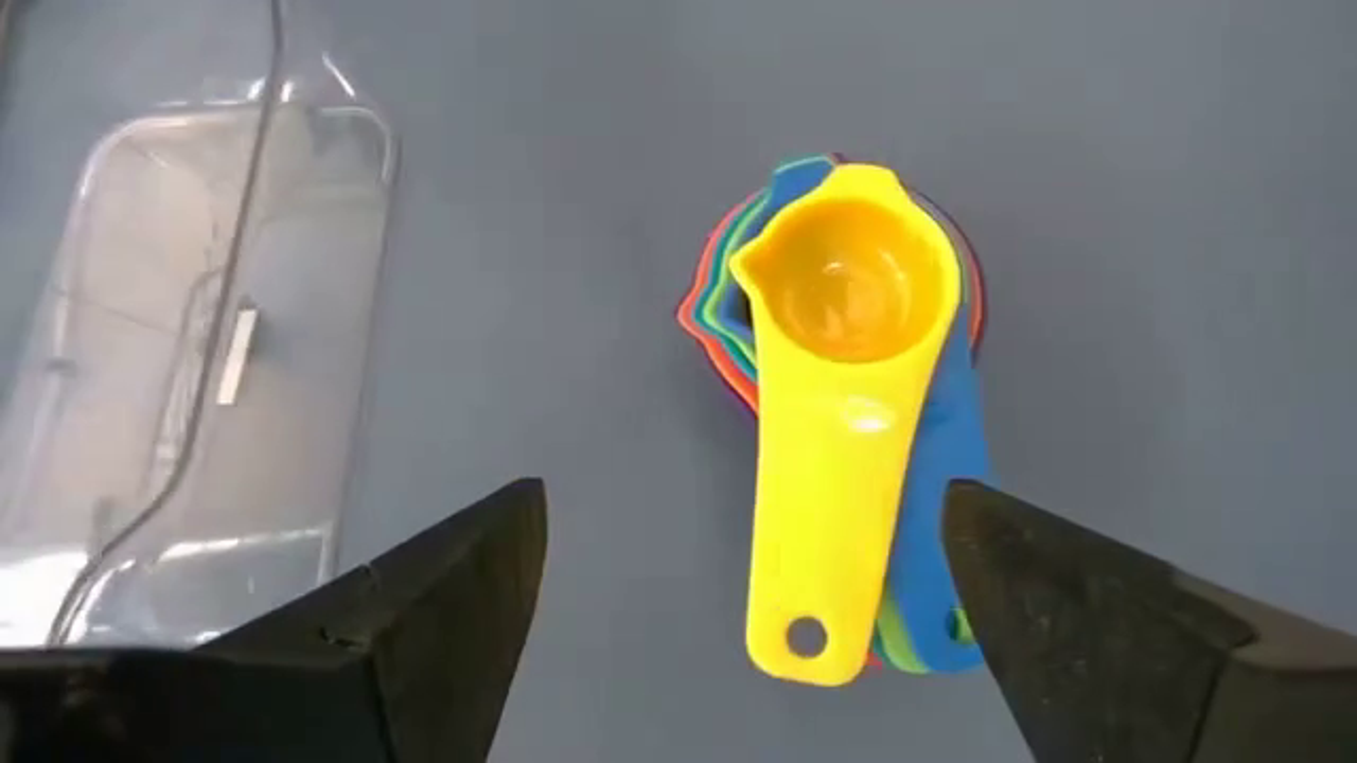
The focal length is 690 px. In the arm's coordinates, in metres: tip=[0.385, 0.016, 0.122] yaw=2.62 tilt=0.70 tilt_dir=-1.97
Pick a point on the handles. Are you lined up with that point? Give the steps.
Handles: pixel (849, 573)
Spot straight below the gripper: (754, 556)
Offset right in the image ≈ 0.024 m
Offset up in the image ≈ -0.005 m
Image right, in the arm's axes = (cos(yaw), sin(yaw)) = (cos(2.62), sin(2.62)) = (-0.867, 0.498)
Image up, in the arm's axes = (-sin(yaw), cos(yaw)) = (-0.498, -0.867)
Move = offset right × image right + offset up × image up = 0.024 × (-0.867, 0.498) + (-0.005) × (-0.498, -0.867) = (-0.018, 0.016) m
New position = tip + move = (0.385, 0.016) + (-0.018, 0.016) = (0.367, 0.032) m
Distance to move = √((-0.018)² + 0.016²) = 0.024 m
Lined up (within 0.02 m)? 0.024 ≥ 0.02, so no
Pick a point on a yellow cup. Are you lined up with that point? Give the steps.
Yellow cup: pixel (847, 293)
Spot straight below the gripper: (754, 556)
Offset right in the image ≈ 0.030 m
Offset up in the image ≈ 0.075 m
Image right, in the arm's axes = (cos(yaw), sin(yaw)) = (cos(2.62), sin(2.62)) = (-0.867, 0.498)
Image up, in the arm's axes = (-sin(yaw), cos(yaw)) = (-0.498, -0.867)
Move = offset right × image right + offset up × image up = 0.030 × (-0.867, 0.498) + 0.075 × (-0.498, -0.867) = (-0.063, -0.050) m
New position = tip + move = (0.385, 0.016) + (-0.063, -0.050) = (0.322, -0.034) m
Distance to move = √((-0.063)² + (-0.050)²) = 0.080 m
Lined up (within 0.02 m)? 0.080 ≥ 0.02, so no
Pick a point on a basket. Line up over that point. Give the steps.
Basket: pixel (194, 361)
Spot straight below the gripper: (754, 556)
Offset right in the image ≈ -0.220 m
Offset up in the image ≈ 0.084 m
Image right, in the arm's axes = (cos(yaw), sin(yaw)) = (cos(2.62), sin(2.62)) = (-0.867, 0.498)
Image up, in the arm's axes = (-sin(yaw), cos(yaw)) = (-0.498, -0.867)
Move = offset right × image right + offset up × image up = -0.220 × (-0.867, 0.498) + 0.084 × (-0.498, -0.867) = (0.149, -0.182) m
New position = tip + move = (0.385, 0.016) + (0.149, -0.182) = (0.534, -0.166) m
Distance to move = √(0.149² + (-0.182)²) = 0.235 m
Lined up to begin with (within 0.02 m)? 0.235 ≥ 0.02, so no
